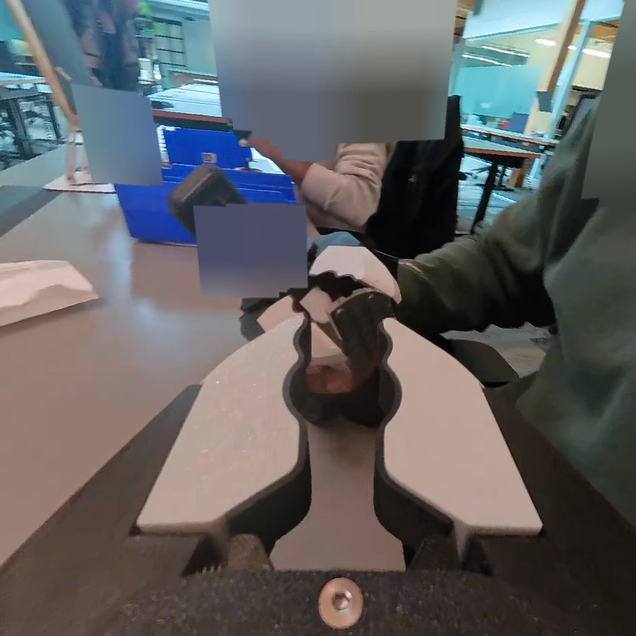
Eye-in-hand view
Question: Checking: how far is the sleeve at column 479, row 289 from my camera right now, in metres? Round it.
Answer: 0.41m

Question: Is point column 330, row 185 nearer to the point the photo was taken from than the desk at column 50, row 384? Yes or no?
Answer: No

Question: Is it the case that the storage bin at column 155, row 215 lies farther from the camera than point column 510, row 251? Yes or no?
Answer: Yes

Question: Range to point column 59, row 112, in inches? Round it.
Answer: 197in

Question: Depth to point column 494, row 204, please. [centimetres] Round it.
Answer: 446cm

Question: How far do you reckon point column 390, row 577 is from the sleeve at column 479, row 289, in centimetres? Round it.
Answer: 40cm

